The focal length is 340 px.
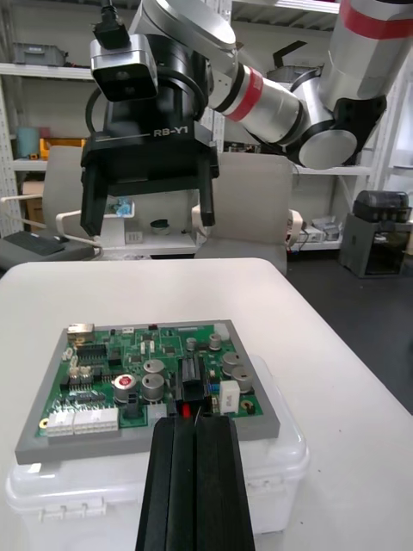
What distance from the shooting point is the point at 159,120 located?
288mm

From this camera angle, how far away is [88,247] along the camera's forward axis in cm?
184.2

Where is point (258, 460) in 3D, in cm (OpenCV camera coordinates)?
(4.5, 15.1, 27.2)

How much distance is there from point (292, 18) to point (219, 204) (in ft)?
5.714

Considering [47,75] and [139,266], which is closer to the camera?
[139,266]

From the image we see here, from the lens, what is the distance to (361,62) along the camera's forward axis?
1.137 feet

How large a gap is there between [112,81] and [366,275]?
2.833 meters

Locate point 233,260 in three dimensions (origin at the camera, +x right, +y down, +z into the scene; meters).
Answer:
(0.090, -0.042, 1.023)

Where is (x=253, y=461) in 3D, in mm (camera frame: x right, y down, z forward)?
(40, 152, 271)

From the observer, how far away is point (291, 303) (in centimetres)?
78.0

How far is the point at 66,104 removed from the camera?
8.143ft

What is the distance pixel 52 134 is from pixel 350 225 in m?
2.416

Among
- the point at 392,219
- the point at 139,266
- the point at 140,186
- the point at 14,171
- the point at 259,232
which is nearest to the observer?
the point at 140,186

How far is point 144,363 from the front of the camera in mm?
295

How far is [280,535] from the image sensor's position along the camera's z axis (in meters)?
0.325

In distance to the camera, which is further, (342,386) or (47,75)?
(47,75)

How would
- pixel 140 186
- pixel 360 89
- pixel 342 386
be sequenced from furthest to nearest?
1. pixel 342 386
2. pixel 360 89
3. pixel 140 186

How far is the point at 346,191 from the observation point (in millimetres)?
2887

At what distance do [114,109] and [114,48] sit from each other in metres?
0.080

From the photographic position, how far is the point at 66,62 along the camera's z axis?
7.155 feet

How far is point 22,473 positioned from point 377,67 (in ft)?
1.624

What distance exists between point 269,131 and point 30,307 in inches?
23.23

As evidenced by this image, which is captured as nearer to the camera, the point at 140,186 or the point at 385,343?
the point at 140,186
